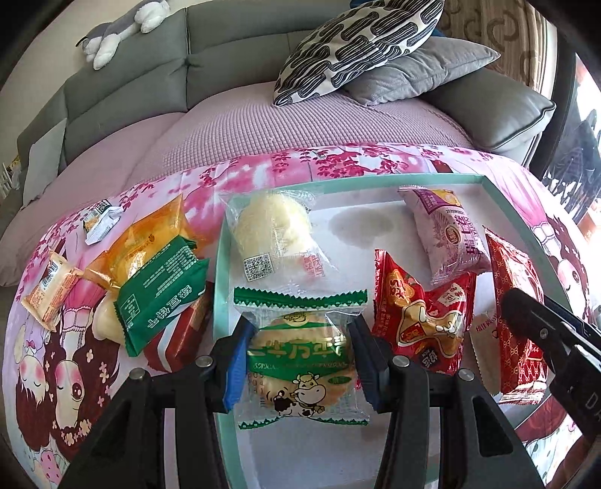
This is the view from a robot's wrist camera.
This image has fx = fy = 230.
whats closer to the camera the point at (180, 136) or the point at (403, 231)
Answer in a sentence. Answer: Of the point at (180, 136) and the point at (403, 231), nearest the camera position is the point at (403, 231).
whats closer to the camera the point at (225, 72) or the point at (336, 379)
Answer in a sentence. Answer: Of the point at (225, 72) and the point at (336, 379), nearest the camera position is the point at (336, 379).
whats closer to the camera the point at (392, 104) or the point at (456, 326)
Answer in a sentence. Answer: Of the point at (392, 104) and the point at (456, 326), nearest the camera position is the point at (456, 326).
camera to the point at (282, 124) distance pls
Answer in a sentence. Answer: The point at (282, 124) appears at a camera distance of 334 millimetres.
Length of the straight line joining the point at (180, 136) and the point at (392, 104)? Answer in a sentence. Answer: distance from the point at (180, 136) to the point at (392, 104) is roughly 436 millimetres
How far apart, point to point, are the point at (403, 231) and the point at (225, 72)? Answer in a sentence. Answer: The direct distance between the point at (403, 231) and the point at (225, 72) works out to 827 millimetres.
